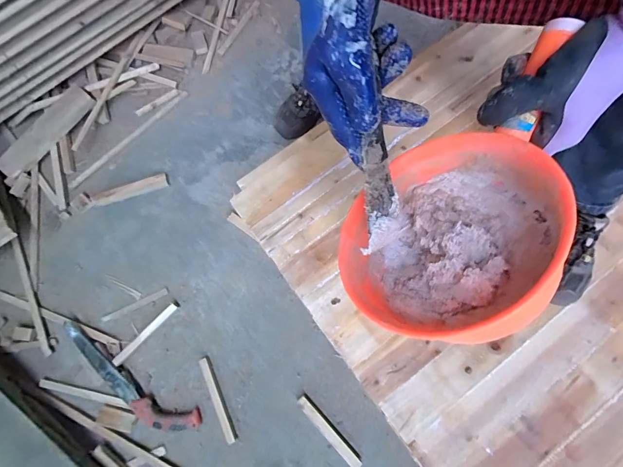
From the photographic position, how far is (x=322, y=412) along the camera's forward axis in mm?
728

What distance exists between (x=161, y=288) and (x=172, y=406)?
0.268 metres

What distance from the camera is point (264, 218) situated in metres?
0.671

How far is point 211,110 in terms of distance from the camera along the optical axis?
919 millimetres

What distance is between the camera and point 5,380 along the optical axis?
74.7 cm

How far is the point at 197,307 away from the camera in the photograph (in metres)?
0.800

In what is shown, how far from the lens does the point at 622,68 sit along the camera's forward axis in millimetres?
243

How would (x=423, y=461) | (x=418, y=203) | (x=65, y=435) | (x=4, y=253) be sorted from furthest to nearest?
(x=4, y=253) → (x=65, y=435) → (x=423, y=461) → (x=418, y=203)

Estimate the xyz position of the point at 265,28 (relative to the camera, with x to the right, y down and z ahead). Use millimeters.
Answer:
(-134, -594, 973)

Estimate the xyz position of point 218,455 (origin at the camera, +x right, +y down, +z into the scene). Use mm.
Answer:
(-202, 482, 729)

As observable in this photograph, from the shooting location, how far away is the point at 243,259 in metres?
0.823

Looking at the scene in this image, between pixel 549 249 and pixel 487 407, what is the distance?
0.421 metres

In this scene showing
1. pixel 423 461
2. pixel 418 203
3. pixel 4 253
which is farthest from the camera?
pixel 4 253

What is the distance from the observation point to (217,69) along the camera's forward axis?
0.940 m

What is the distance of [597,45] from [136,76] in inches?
39.90

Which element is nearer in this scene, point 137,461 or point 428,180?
point 428,180

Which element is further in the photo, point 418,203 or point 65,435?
point 65,435

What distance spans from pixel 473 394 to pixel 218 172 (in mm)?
741

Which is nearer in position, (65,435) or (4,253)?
(65,435)

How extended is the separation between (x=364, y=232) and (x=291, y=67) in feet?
2.442

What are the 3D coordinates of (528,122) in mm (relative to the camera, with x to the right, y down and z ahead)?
(183, -94, 284)

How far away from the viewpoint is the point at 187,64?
0.938 m

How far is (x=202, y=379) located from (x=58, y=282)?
432 mm
